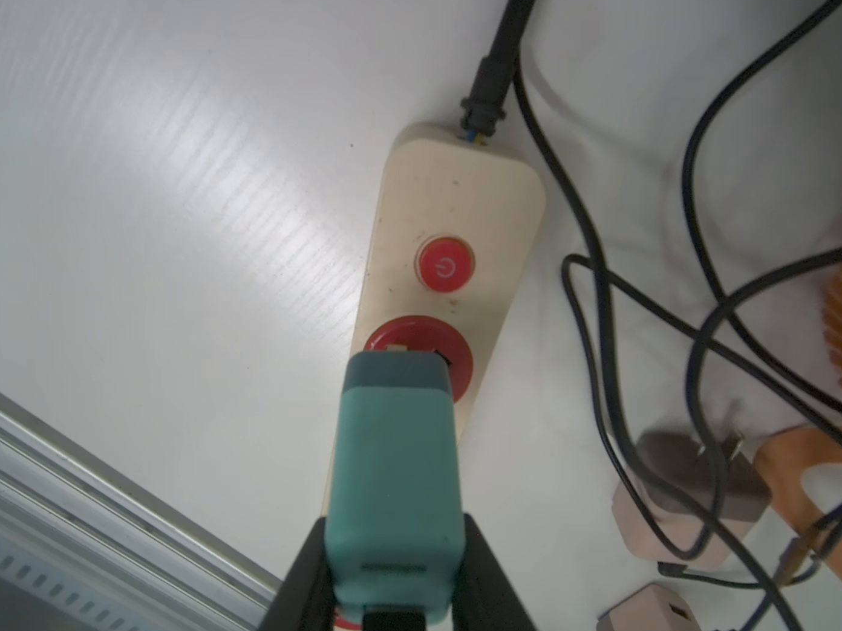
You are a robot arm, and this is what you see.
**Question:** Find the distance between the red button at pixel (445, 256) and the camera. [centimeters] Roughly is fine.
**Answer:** 12 cm

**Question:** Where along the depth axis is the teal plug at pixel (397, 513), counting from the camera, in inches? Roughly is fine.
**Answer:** 3 in

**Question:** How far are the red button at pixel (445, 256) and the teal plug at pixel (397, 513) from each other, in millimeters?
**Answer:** 66 mm

